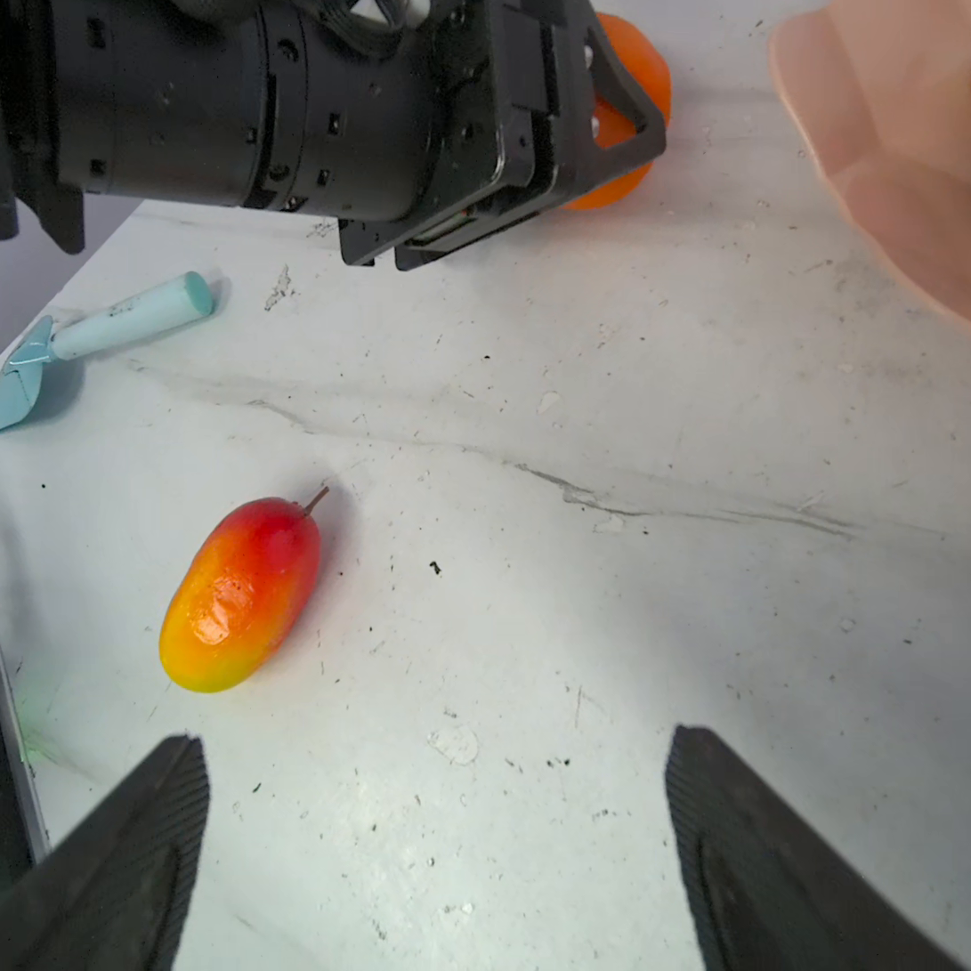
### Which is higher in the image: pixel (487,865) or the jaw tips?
the jaw tips

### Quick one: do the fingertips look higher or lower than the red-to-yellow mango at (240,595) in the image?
lower

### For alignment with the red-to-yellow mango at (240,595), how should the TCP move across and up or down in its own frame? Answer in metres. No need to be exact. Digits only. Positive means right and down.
[-0.07, 0.07]

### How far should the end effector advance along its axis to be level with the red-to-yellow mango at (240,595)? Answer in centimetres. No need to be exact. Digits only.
12

